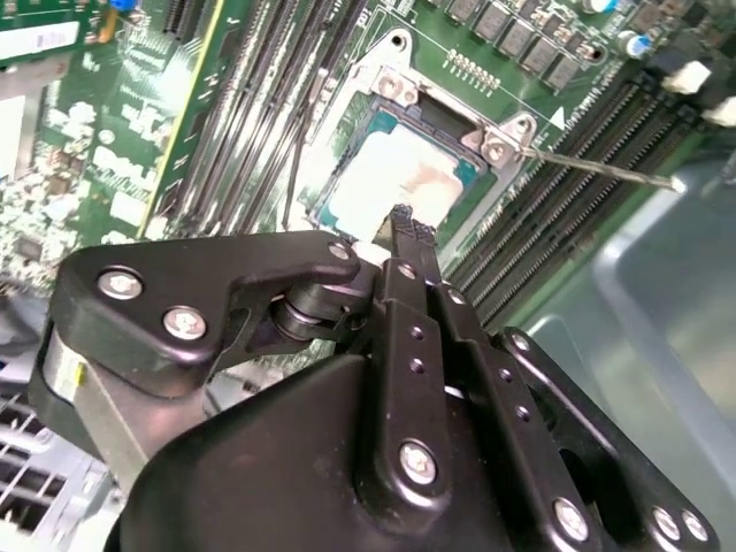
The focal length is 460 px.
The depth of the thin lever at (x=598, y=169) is 0.131 metres.
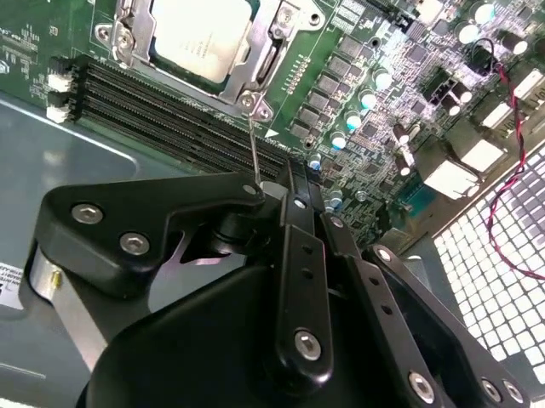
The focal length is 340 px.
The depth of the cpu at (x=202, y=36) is 0.165 metres.
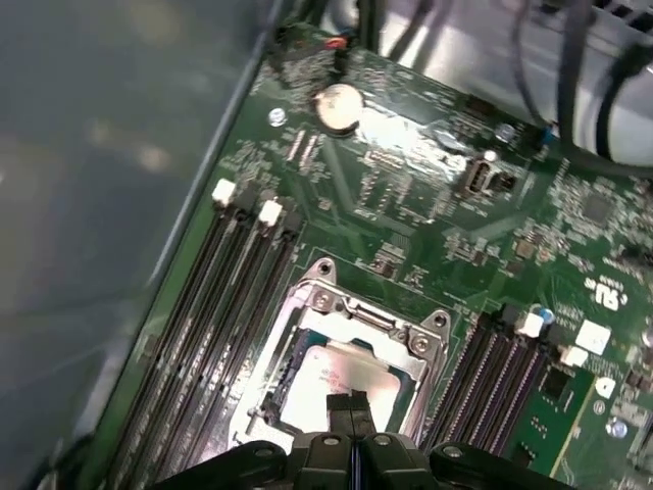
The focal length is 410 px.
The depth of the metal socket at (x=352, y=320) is 0.173 metres.
